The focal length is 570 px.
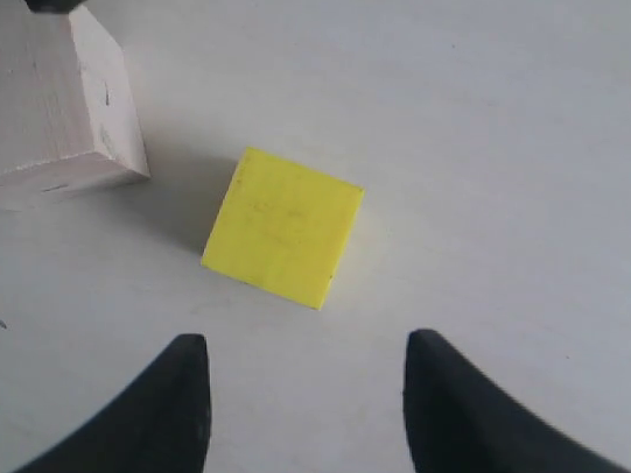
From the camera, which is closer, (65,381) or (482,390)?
(482,390)

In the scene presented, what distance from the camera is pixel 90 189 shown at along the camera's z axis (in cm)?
31.6

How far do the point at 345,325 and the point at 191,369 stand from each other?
0.730 feet

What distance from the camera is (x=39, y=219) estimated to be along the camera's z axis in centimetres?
32.6

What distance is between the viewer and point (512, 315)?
0.32 m

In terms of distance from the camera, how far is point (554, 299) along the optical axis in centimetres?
31.9

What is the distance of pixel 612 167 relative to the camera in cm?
32.2

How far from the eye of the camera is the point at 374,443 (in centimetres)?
31.6

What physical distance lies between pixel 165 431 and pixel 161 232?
24.8cm

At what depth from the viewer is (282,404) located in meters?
0.32

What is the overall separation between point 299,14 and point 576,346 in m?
0.24

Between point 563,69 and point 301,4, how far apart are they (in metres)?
0.15

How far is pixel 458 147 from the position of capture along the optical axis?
324mm

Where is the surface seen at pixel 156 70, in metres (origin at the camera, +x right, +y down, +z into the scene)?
(-0.092, -0.096, 0.328)

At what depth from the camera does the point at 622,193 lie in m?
0.32

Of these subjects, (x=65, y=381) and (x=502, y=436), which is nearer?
(x=502, y=436)

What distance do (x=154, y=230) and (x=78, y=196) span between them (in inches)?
1.89

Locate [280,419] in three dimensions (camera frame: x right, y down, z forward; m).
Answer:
(-0.019, 0.100, 0.318)

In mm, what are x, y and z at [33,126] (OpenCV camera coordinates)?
(-122, -48, 246)

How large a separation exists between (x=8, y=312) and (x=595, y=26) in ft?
1.21
